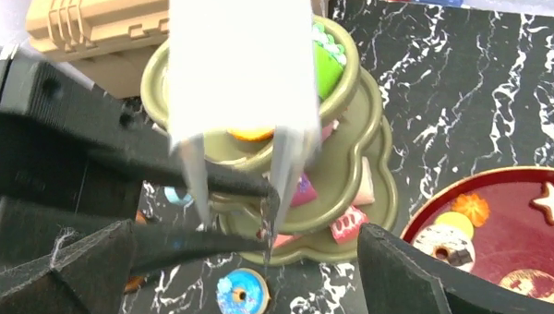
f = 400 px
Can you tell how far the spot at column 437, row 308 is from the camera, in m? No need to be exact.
I'd say 0.08 m.
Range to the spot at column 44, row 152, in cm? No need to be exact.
Approximately 15 cm.
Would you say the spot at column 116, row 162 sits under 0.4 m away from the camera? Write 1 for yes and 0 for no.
1
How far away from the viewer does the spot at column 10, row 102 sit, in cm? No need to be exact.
It's about 13 cm away.
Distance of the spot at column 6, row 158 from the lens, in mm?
I'd say 137 mm.
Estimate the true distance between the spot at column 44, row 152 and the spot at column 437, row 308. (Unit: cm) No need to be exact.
Roughly 15 cm.
